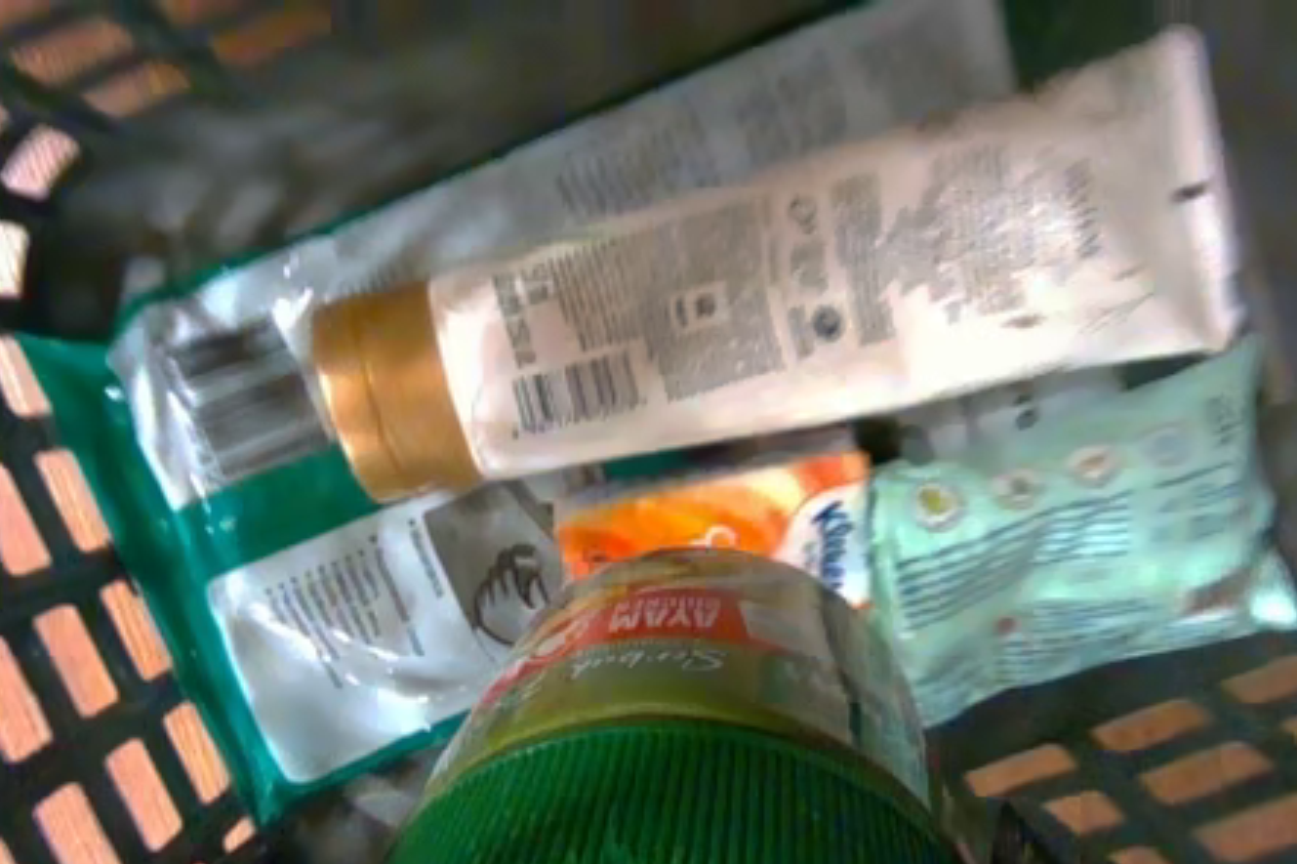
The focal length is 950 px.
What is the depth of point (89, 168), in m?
0.231
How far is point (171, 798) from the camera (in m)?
0.231
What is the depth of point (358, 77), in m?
0.235
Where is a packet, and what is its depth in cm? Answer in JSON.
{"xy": [1073, 552], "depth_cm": 22.7}
